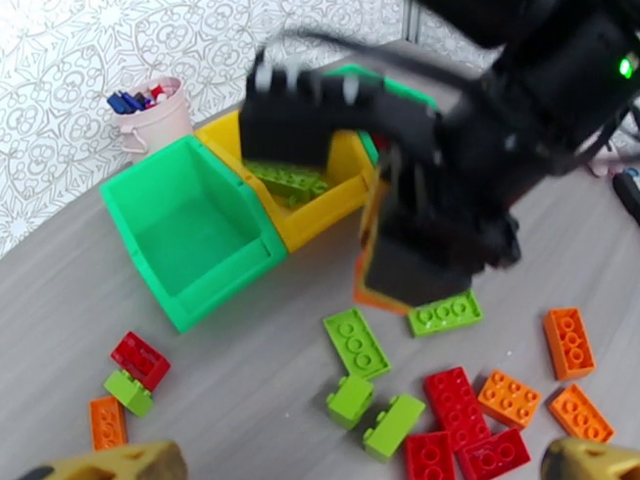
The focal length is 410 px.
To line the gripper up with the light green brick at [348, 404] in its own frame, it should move 1 centimeter left and 13 centimeters down.
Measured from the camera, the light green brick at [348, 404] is 28 centimeters away.
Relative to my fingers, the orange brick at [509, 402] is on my right.
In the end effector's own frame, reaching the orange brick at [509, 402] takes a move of 12 centimeters right, 14 centimeters down and 15 centimeters forward.
